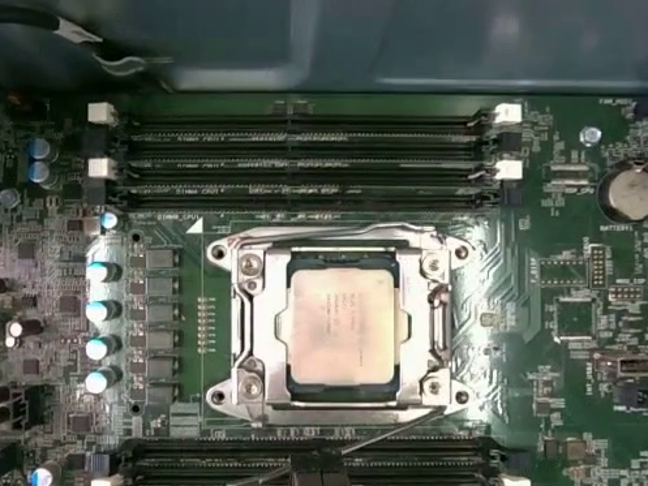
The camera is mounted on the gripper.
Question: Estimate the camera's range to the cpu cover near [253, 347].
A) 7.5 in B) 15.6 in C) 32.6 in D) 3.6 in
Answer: A

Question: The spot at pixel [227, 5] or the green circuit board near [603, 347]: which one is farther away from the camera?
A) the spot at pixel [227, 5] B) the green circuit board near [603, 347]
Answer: B

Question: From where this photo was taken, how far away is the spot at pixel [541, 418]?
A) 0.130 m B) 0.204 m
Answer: B

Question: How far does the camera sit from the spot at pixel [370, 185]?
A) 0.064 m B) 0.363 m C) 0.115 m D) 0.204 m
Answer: D

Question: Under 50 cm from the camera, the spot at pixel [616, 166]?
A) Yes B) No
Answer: A

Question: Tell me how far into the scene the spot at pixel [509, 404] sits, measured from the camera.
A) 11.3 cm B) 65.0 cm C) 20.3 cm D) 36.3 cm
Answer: C

